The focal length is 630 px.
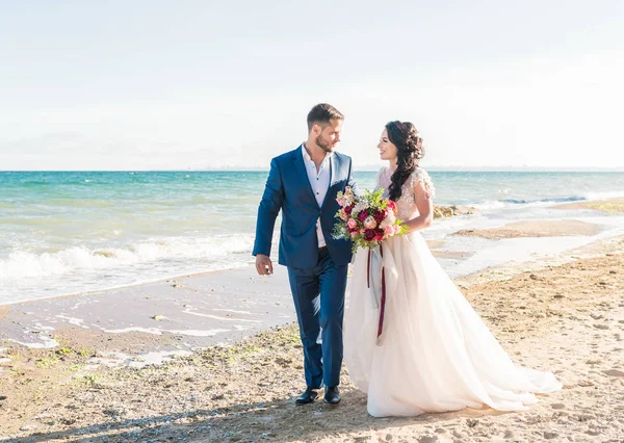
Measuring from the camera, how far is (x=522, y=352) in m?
5.93

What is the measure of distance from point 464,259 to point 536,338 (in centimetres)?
644

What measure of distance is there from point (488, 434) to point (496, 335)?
2.89m

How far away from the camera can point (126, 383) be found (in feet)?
18.6

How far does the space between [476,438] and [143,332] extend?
15.5 ft

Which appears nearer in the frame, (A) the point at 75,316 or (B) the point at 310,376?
(B) the point at 310,376

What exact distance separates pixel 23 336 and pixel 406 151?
5211mm

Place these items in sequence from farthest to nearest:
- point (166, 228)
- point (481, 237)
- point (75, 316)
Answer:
point (166, 228)
point (481, 237)
point (75, 316)

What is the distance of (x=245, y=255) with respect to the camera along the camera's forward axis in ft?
46.4

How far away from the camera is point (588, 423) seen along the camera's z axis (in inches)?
156

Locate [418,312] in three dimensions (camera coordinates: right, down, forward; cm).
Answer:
(73, 63, 431)

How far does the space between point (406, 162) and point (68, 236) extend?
15259 millimetres

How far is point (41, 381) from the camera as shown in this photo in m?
5.73

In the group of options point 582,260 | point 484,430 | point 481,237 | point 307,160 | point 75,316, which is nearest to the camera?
point 484,430

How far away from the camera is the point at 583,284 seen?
9.20 metres

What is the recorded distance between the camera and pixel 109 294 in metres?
9.51

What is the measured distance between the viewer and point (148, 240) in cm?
1684

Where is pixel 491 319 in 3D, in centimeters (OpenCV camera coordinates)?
(210, 115, 732)

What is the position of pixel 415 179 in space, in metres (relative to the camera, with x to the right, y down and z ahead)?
(0.73, -0.30, 4.39)

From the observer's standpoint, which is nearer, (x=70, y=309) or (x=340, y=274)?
(x=340, y=274)

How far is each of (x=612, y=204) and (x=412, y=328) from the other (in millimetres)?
29407

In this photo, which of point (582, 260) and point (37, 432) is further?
point (582, 260)

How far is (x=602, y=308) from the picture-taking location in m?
7.54
